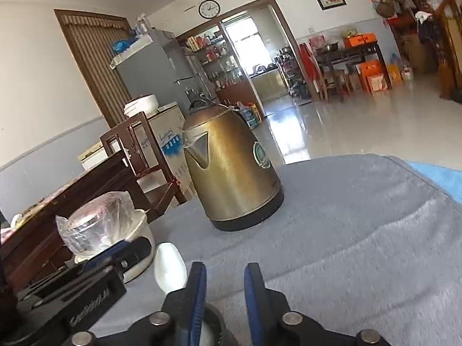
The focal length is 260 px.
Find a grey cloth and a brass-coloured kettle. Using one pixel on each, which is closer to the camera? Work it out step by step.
Grey cloth: at (365, 243), depth ≈ 28.9 cm
Brass-coloured kettle: at (235, 179), depth ≈ 42.1 cm
Comparison: 28.9 < 42.1
Answer: grey cloth
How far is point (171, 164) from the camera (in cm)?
201.9
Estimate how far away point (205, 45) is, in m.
3.925
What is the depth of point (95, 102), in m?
2.213
